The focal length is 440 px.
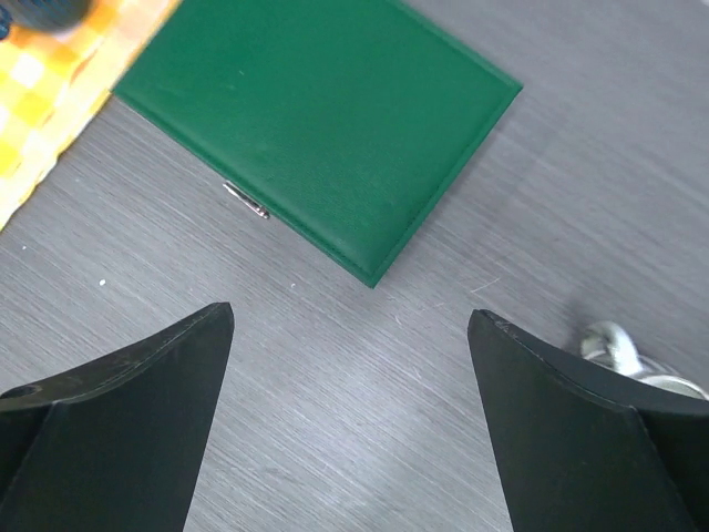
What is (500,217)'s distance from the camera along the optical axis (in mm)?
375

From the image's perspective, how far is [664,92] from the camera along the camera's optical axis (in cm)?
37.3

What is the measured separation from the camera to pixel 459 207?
1.236ft

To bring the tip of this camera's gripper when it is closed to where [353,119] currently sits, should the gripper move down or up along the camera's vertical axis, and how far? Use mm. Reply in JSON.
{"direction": "up", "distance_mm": 117}

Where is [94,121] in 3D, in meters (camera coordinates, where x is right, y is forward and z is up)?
(-0.238, 0.391, 0.131)

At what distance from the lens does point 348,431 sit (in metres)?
0.376

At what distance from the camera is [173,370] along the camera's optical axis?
104mm

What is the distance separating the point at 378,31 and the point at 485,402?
0.851ft

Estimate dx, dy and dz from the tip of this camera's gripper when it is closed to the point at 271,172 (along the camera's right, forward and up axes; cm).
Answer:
(-5.4, 14.4, 8.1)

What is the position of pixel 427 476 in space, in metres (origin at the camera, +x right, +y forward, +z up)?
(0.061, 0.372, -0.181)

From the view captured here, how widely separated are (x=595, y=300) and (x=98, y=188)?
45.1cm

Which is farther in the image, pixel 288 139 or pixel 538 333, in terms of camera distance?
pixel 538 333

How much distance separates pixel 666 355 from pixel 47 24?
60.4cm

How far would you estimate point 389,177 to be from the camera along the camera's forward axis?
0.953ft

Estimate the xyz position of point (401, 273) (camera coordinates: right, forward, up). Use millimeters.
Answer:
(39, 377, -7)

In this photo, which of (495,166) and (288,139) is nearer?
(288,139)

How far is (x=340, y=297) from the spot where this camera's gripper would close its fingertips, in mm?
230

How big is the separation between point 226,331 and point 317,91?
20.3cm

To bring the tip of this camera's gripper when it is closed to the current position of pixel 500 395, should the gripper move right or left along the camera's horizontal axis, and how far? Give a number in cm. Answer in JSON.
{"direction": "right", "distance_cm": 4.2}

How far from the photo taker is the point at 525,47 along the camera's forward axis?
378 millimetres

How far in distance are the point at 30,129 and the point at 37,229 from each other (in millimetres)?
91

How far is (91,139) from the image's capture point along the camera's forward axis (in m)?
0.391

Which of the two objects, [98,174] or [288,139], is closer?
[288,139]

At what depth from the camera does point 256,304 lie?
382 mm

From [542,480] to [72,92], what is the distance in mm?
465
